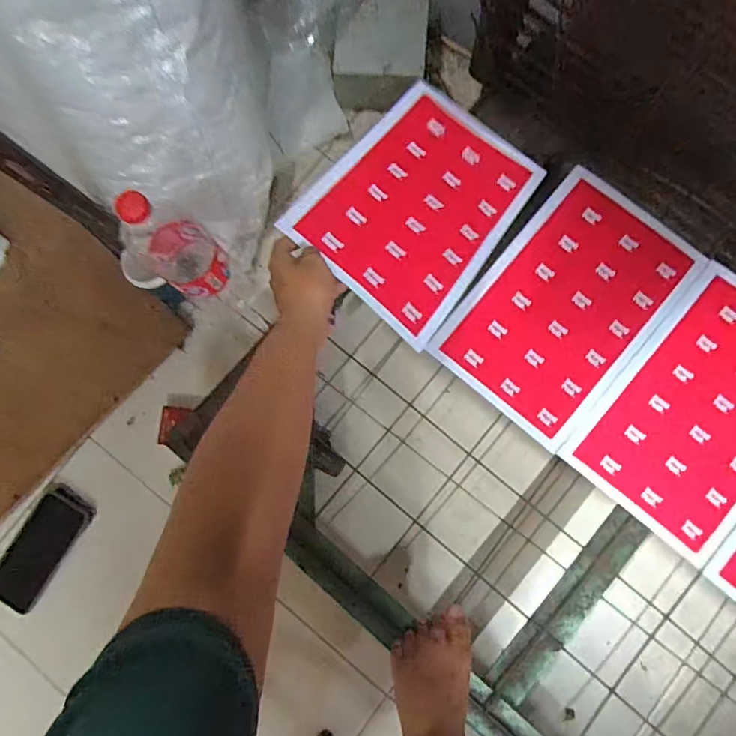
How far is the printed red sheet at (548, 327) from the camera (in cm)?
62.6
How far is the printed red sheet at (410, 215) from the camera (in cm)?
60.2
